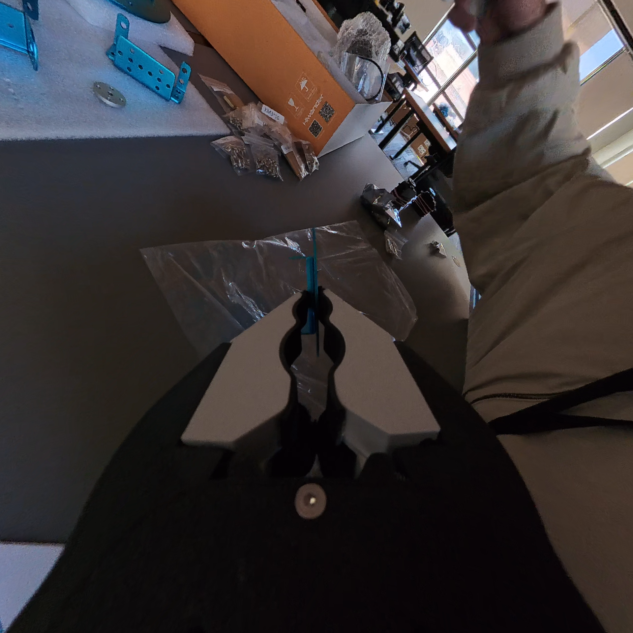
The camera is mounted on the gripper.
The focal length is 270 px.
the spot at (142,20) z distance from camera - 251 mm
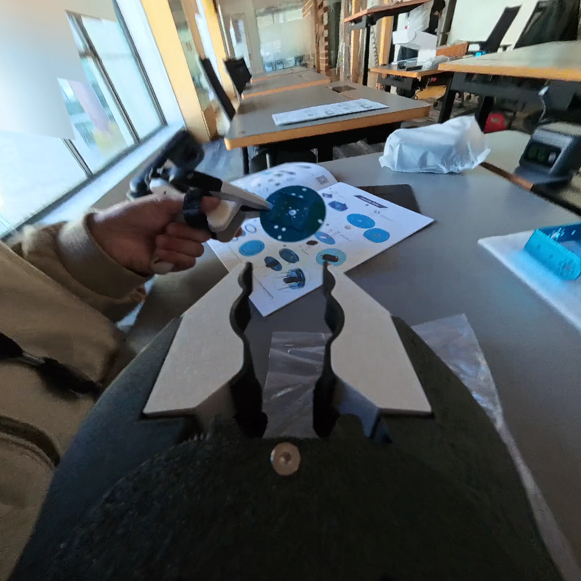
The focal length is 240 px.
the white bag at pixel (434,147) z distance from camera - 441 mm
